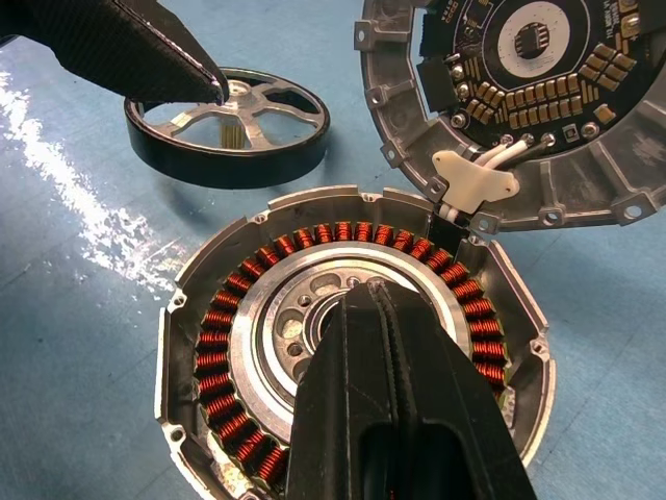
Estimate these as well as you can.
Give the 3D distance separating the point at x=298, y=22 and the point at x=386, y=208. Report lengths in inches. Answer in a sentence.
The point at x=386, y=208 lies at a distance from the point at x=298, y=22 of about 9.0 inches.

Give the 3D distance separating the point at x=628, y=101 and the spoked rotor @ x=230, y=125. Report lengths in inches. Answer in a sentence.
The spoked rotor @ x=230, y=125 lies at a distance from the point at x=628, y=101 of about 5.5 inches.

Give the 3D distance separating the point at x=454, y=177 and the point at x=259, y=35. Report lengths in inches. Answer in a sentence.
The point at x=259, y=35 lies at a distance from the point at x=454, y=177 of about 9.2 inches.

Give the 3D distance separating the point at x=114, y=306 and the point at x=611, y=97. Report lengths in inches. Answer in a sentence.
The point at x=611, y=97 lies at a distance from the point at x=114, y=306 of about 6.5 inches.

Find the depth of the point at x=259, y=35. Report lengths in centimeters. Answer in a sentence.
The point at x=259, y=35 lies at roughly 29.1 centimeters from the camera.

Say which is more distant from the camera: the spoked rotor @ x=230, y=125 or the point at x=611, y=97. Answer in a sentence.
Of the two, the spoked rotor @ x=230, y=125 and the point at x=611, y=97, the farther is the spoked rotor @ x=230, y=125.

